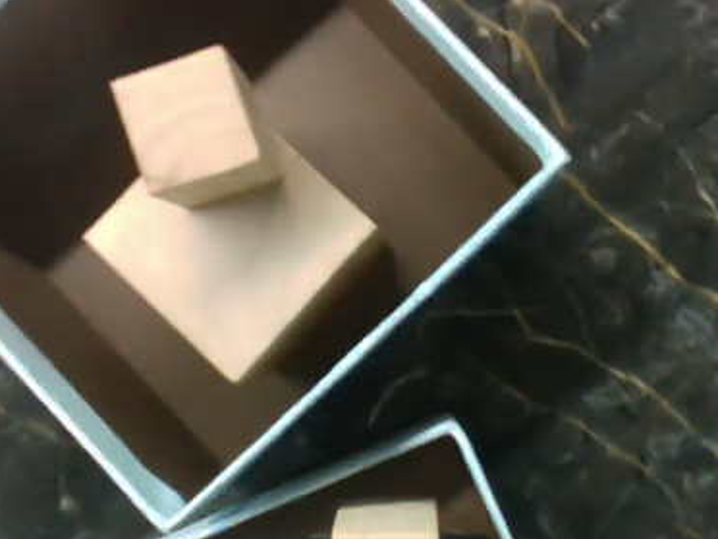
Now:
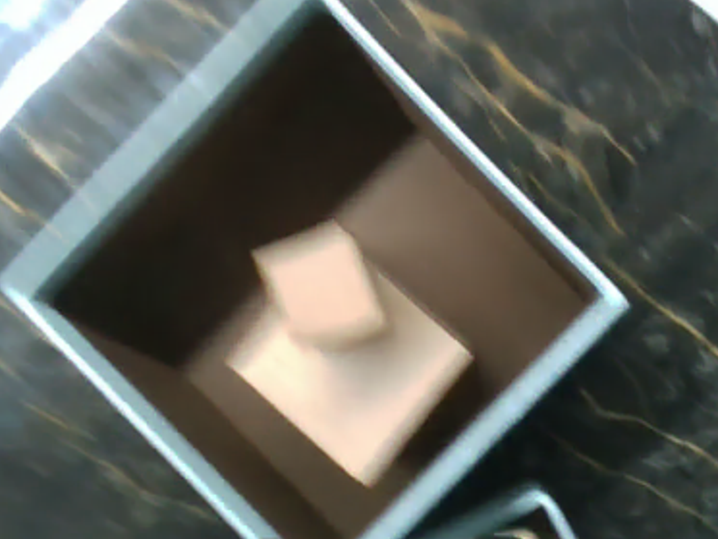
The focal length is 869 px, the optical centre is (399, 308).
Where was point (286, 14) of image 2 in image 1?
out of view
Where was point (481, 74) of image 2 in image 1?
out of view
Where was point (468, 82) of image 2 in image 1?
out of view
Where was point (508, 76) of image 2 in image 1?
out of view
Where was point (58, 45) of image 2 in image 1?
out of view
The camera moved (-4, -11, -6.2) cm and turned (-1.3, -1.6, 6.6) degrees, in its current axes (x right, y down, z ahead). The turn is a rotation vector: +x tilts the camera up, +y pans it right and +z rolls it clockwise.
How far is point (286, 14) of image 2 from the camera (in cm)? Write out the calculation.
Match in image 1: out of view, so can't triangulate
Estimated depth: about 36.8 cm
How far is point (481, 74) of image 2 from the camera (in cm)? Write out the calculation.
Match in image 1: out of view, so can't triangulate
Estimated depth: about 36.3 cm
